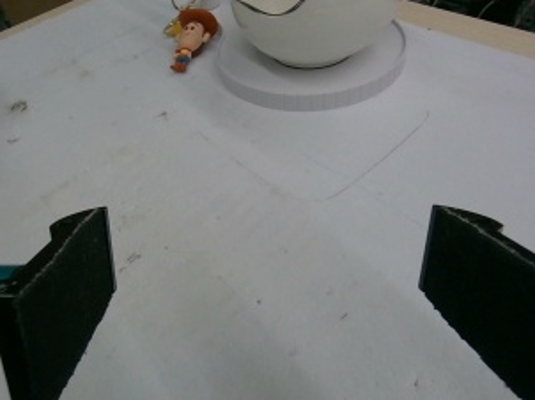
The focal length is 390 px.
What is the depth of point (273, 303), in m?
0.202
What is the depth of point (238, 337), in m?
0.193
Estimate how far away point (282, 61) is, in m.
0.310
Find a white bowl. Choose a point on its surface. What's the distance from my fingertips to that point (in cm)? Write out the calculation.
Where the fingertips would meet: at (256, 234), depth ≈ 11.2 cm
White bowl: at (309, 32), depth ≈ 27.1 cm
Forward = object depth - fingertip depth = 27.1 - 11.2 = 15.9 cm
Right of the fingertips ≈ 5.0 cm
Down from the fingertips ≈ -13.3 cm
Distance = sqrt(forward^2 + right^2 + down^2) = sqrt(15.9^2 + 5.0^2 + (-13.3)^2) = 21.3 cm
